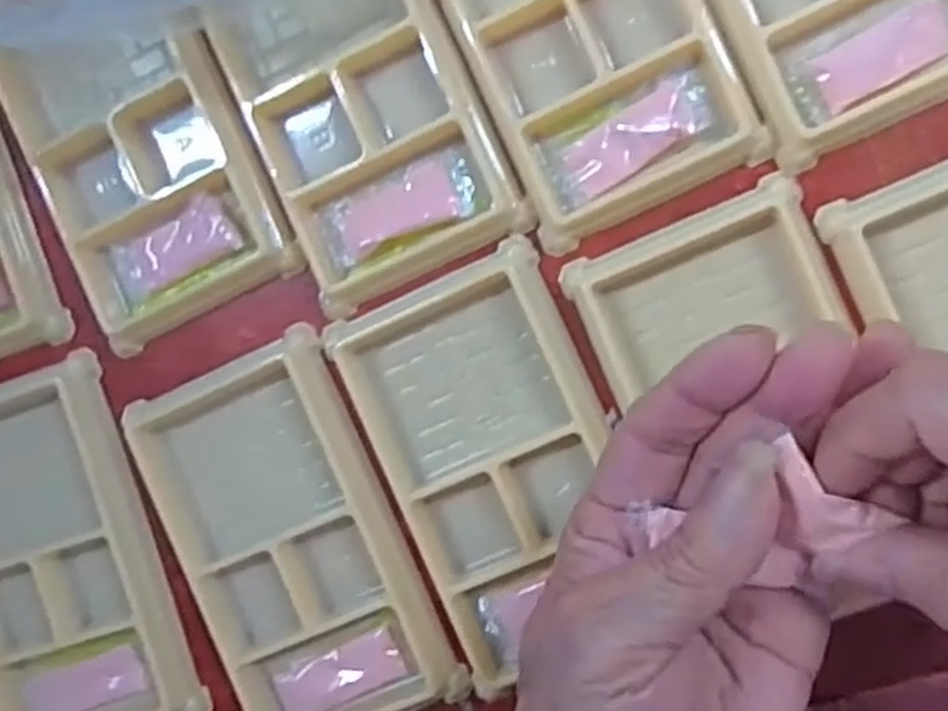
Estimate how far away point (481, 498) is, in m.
0.29
